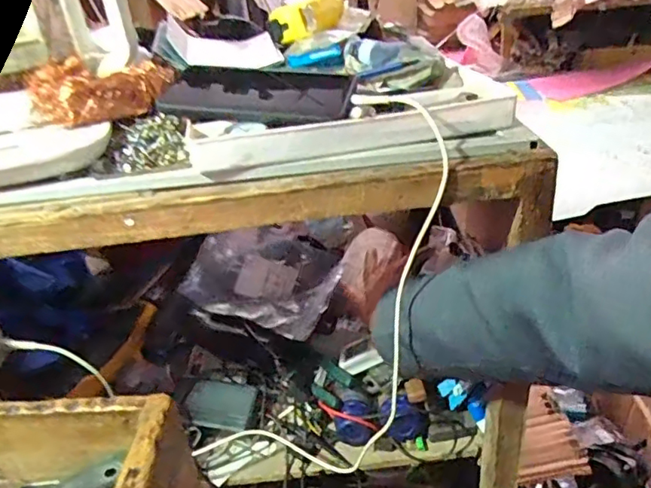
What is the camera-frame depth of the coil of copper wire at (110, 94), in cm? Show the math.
Edge pixels: (26, 81), (174, 81)
Real size parallel to the image plane ≈ 13.2 cm
Size in pixels = 174 − 26 = 148 px
Focal length ≈ 560 px
Depth = focal length × real size / size in pixels = 560 × 13.2 / 148 = 49.9 cm
